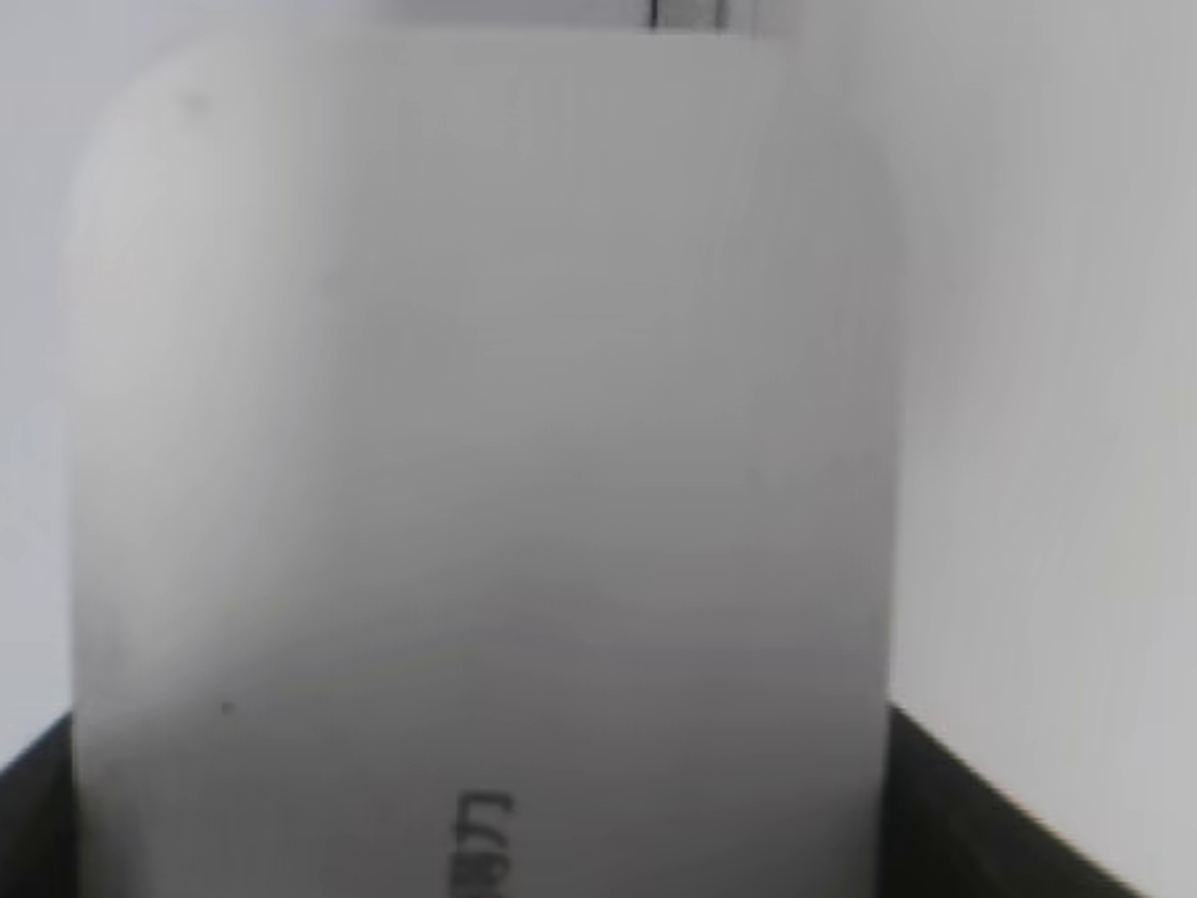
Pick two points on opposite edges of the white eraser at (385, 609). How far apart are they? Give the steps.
Physical size ≈ 5.8 cm
Edge pixels: (73, 609), (888, 609)
Size in pixels = 888 - 73 = 815 px
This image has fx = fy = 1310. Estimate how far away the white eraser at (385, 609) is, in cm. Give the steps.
Distance = focal length * physical size / size in pixels = 1310 * 5.8 / 815 = 9.3 cm
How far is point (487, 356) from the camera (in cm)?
9.0
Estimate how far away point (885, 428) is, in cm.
9.3
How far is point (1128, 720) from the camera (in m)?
0.258
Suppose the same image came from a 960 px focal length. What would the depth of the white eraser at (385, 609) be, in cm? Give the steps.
Distance = focal length * physical size / size in pixels = 960 * 5.8 / 815 = 6.8 cm
